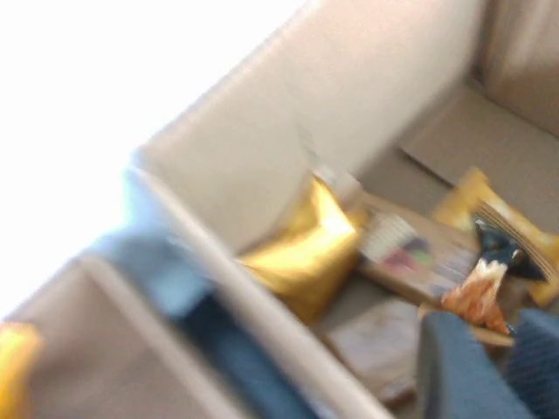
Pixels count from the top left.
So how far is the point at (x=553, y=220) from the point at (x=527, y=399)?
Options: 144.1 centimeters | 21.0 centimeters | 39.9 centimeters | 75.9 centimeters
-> 39.9 centimeters
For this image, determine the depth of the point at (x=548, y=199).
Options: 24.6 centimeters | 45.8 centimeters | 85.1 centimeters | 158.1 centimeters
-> 45.8 centimeters
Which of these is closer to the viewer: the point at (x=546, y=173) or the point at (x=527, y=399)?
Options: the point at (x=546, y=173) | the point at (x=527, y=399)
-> the point at (x=527, y=399)
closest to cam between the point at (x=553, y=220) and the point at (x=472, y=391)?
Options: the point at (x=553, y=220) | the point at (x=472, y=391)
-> the point at (x=472, y=391)
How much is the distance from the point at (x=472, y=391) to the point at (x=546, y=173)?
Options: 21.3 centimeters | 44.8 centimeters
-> 44.8 centimeters
